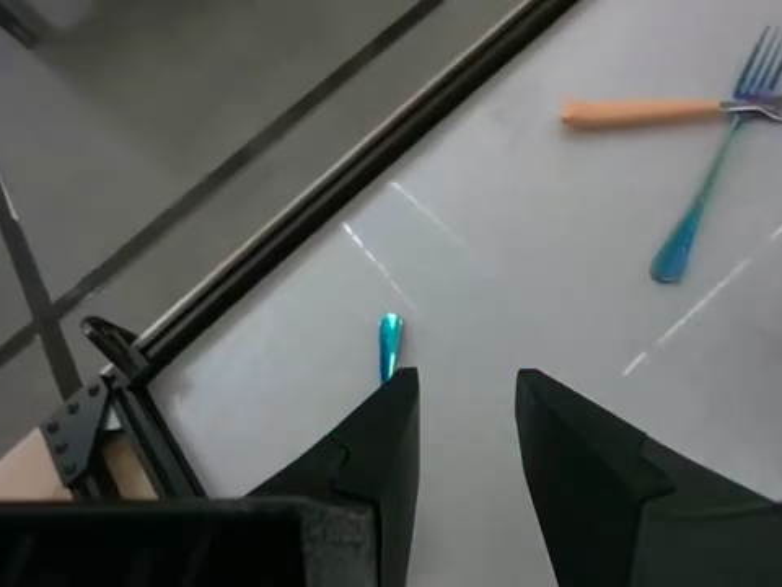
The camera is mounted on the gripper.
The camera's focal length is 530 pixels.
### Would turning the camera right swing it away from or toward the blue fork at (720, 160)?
Toward

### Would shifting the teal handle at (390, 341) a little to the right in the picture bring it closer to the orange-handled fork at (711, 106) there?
Yes

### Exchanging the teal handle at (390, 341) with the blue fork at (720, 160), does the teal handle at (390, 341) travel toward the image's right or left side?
Right

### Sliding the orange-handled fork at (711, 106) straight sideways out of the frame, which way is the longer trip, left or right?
Left

